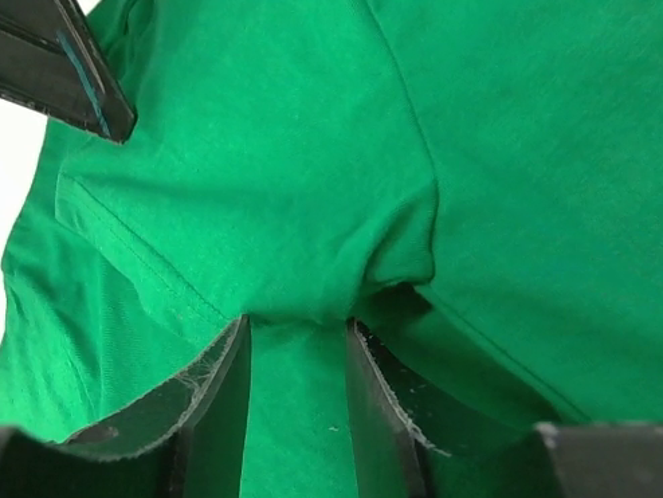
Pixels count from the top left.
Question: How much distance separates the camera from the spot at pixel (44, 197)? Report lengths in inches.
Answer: Close to 10.2in.

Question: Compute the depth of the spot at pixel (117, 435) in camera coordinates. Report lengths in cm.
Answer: That's 7.1cm.

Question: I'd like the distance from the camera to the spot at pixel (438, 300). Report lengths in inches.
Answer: The depth is 5.4in.

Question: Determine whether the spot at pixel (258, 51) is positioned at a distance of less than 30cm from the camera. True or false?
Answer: True.

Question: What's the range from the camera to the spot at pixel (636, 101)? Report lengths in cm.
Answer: It's about 12.1cm away.

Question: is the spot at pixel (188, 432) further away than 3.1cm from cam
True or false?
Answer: True.

